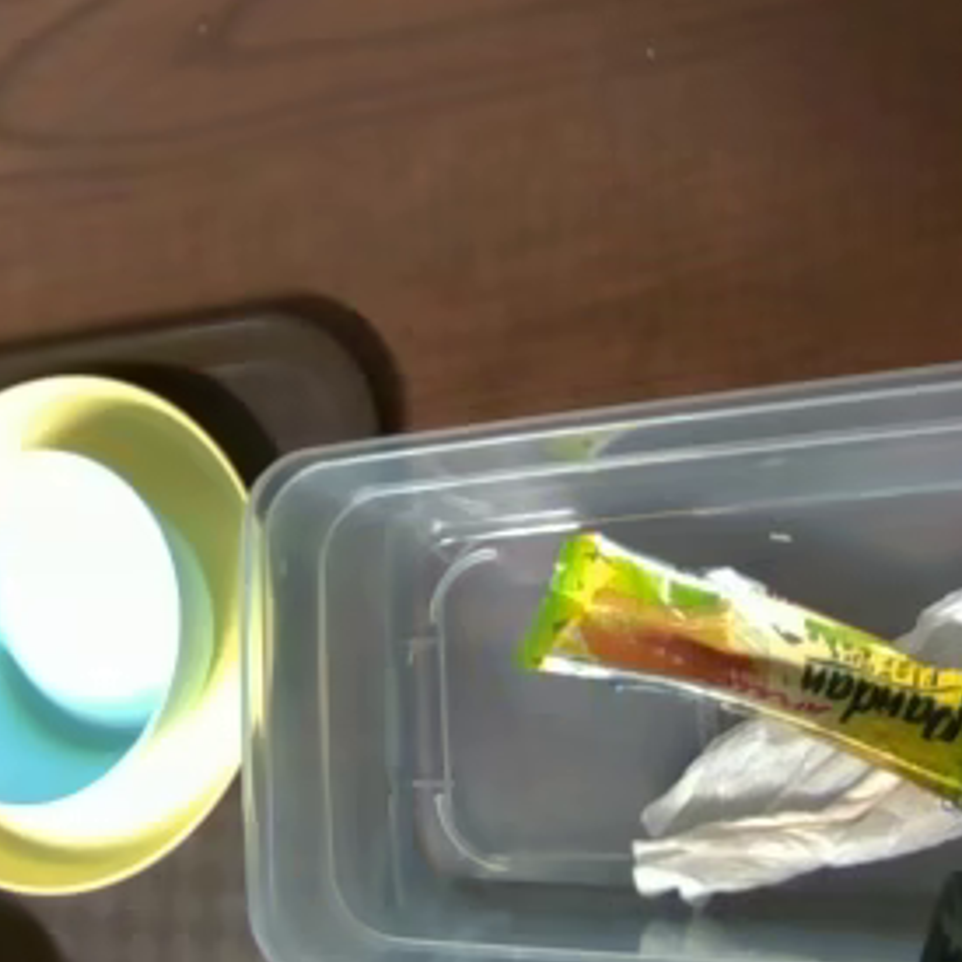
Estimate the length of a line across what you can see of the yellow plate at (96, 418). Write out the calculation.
True size ≈ 18.7 cm
Edge pixels: (40, 893), (48, 379)
Size in the image = √((48 − 40)² + (893 − 379)²) = 514 px
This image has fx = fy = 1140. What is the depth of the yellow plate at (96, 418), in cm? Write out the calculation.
Distance from the camera = focal length × true size / size in the image = 1140 × 18.7 / 514 = 41.5 cm
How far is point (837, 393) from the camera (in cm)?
24.2
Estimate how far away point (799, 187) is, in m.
0.348
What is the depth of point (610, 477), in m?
0.310
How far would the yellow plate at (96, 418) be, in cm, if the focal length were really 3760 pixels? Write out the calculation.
Distance from the camera = focal length × true size / size in the image = 3760 × 18.7 / 514 = 136.8 cm
